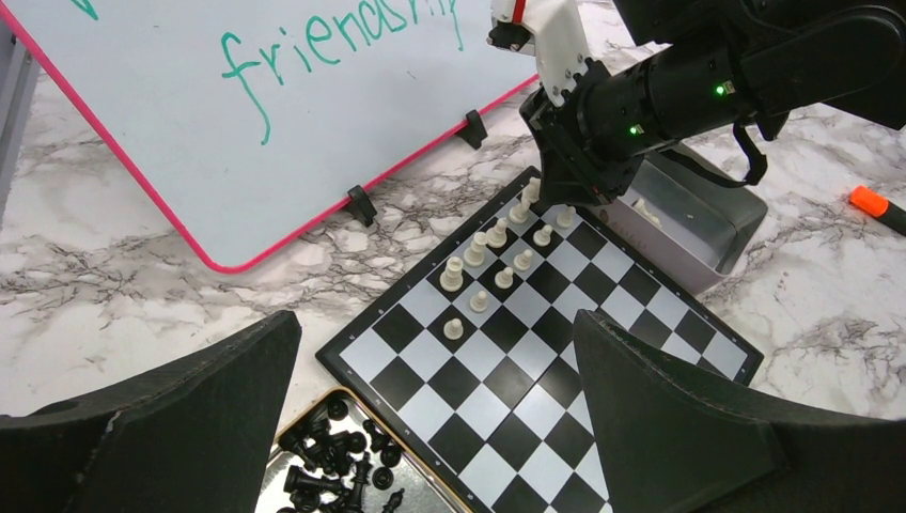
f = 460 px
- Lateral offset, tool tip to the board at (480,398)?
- 1.0 inches right.
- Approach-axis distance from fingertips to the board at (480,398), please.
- About 2.8 inches.
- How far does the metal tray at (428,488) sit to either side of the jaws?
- 0.5 inches left.
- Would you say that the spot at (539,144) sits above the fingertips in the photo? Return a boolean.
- True.
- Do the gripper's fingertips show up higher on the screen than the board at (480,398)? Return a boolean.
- True.
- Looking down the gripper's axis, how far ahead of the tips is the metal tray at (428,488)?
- About 0.4 inches.
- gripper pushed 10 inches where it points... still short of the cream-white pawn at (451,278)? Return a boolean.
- False
